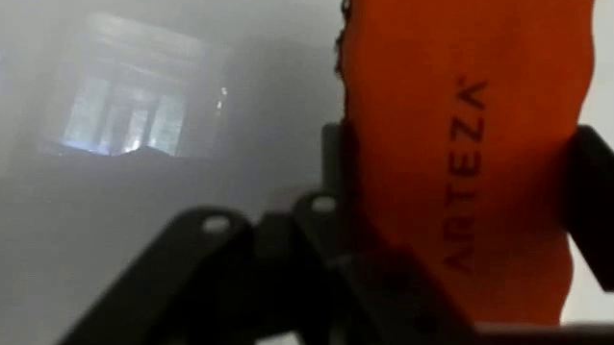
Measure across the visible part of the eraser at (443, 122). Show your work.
True size ≈ 5.0 cm
Opposite edges: (344, 118), (575, 128)
Size in pixels = √((575 − 344)² + (128 − 118)²) = 231 px
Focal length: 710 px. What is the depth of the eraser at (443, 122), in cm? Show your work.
Distance = focal length × true size / size in pixels = 710 × 5.0 / 231 = 15.4 cm
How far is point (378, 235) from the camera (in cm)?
14.7
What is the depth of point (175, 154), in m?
0.238
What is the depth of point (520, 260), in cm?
15.6
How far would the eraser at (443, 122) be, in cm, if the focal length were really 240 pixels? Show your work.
Distance = focal length × true size / size in pixels = 240 × 5.0 / 231 = 5.2 cm
